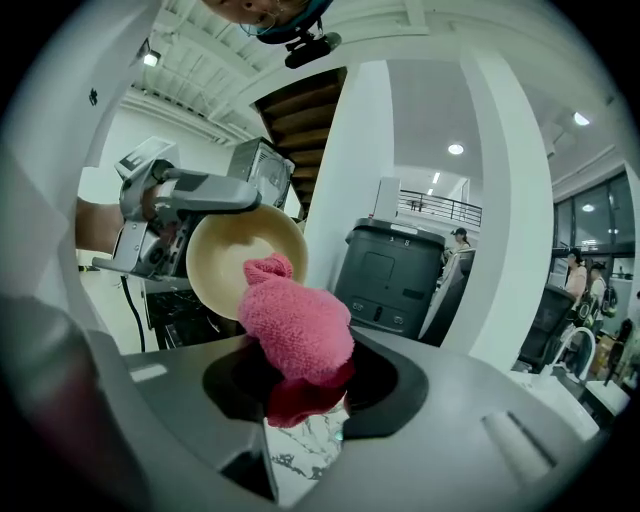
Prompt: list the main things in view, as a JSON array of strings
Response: ["cloth", "bowl", "grippers", "large dark grey case", "columns", "wooden stairs", "ceiling lights", "railing", "people"]

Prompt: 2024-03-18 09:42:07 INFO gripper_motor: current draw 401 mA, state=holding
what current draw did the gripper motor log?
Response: The gripper motor logged a current draw of 401 mA.

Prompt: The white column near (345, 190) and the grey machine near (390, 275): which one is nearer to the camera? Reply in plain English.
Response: the grey machine

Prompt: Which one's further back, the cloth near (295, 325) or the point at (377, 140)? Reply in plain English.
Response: The point at (377, 140) is the more distant one.

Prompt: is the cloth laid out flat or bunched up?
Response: bunched up

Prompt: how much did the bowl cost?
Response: I can't tell what the bowl cost from a photo.

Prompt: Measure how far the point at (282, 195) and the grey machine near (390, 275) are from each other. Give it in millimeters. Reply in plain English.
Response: The distance is about 1407 mm.

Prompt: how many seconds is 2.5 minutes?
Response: 150 seconds

